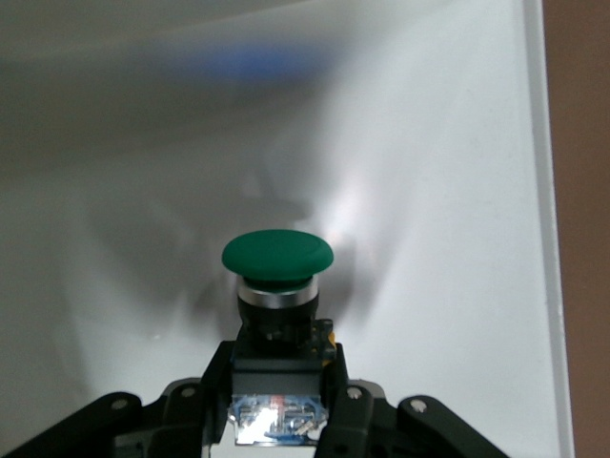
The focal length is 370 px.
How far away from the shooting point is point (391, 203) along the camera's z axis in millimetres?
175

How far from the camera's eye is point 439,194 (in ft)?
0.575

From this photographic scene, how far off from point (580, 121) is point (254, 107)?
0.185 m

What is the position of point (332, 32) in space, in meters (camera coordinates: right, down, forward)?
(0.011, -0.086, 0.160)

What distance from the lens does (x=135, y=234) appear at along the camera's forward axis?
0.172 meters

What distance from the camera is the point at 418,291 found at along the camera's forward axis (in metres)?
0.184

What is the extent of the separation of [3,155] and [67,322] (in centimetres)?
8.3

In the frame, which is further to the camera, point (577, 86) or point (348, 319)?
point (577, 86)

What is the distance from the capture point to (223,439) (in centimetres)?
19.3

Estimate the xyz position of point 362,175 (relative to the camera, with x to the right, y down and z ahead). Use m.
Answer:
(0.026, -0.026, 0.174)

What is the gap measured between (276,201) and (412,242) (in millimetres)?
68

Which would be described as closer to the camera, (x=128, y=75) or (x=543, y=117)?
(x=128, y=75)

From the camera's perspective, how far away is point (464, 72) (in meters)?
0.167

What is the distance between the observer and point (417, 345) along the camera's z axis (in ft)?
0.623

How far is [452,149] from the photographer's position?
17.4cm

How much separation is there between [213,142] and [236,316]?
85 millimetres

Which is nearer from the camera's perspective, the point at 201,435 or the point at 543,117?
the point at 201,435
